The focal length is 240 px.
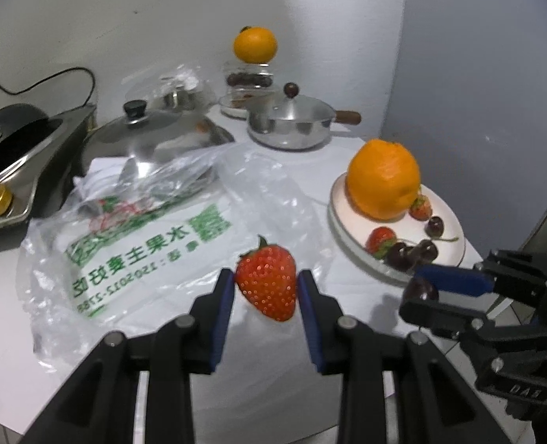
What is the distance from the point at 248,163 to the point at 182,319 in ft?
0.657

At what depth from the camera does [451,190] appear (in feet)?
1.412

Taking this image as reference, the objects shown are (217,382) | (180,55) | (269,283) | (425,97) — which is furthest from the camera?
(180,55)

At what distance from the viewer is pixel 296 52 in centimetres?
56.0

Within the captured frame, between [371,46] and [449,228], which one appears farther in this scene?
[371,46]

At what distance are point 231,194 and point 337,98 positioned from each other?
621 millimetres

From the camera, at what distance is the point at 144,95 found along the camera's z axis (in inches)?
19.90

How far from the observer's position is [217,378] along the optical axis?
14.9 cm

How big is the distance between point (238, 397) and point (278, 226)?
0.152 m

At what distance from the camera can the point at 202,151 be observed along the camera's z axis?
0.834 feet

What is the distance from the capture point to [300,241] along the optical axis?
201mm

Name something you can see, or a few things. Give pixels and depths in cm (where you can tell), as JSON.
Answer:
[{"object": "plastic bag", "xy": [171, 238], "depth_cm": 24.8}, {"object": "lidded saucepan", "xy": [289, 124], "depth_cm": 35.4}, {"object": "white table", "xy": [30, 356]}, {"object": "strawberry", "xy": [266, 282], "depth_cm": 11.1}]

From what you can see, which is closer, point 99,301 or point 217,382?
point 217,382

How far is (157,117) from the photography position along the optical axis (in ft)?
1.101

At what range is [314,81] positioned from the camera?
639 millimetres

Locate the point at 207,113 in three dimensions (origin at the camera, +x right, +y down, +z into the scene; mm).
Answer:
(-162, -268, 540)

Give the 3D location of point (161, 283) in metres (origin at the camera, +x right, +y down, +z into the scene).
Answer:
(-0.105, 0.059, 0.205)

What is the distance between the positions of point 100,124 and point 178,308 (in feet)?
2.007
